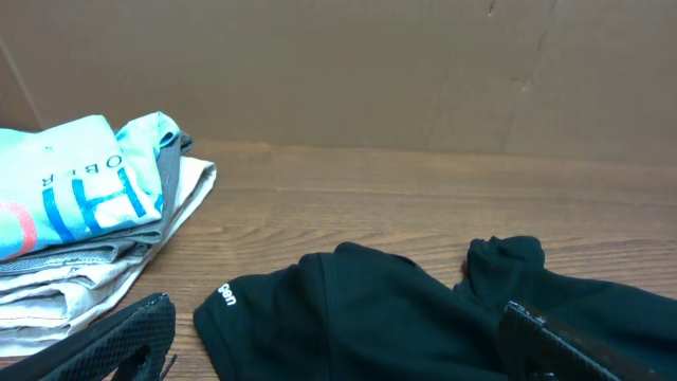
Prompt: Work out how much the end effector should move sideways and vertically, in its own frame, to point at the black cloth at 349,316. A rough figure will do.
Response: 0.01 meters right, 0.09 meters down

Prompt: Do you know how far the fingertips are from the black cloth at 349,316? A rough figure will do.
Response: 0.13 meters

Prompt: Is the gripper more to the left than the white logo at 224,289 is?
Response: no

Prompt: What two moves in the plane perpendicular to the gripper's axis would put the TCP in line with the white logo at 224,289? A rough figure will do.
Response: 0.09 meters left, 0.12 meters down

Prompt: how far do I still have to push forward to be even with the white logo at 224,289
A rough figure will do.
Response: 0.14 meters

